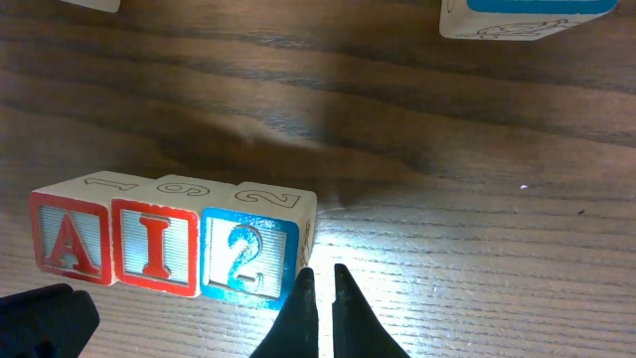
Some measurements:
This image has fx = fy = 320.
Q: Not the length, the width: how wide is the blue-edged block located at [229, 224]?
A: Roughly 2.9 cm.
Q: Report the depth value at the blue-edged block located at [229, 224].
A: It's 9.2 cm away.
